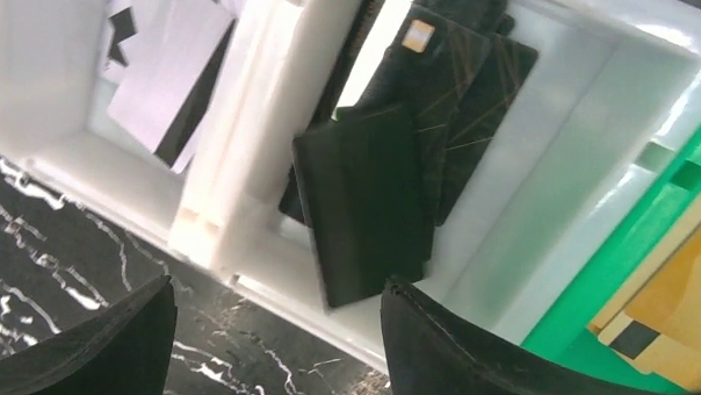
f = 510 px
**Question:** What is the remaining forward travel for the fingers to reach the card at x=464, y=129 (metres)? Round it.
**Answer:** 0.09

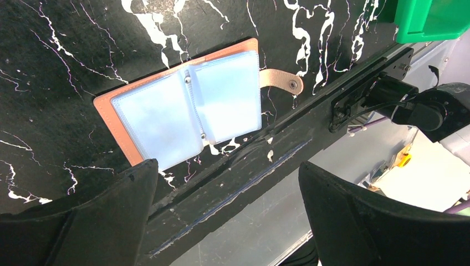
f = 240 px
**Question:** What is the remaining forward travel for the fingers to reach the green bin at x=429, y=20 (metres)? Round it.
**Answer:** 0.26

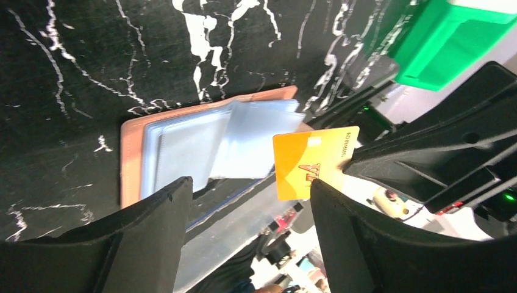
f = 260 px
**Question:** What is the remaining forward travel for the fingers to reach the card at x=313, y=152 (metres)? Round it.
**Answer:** 0.03

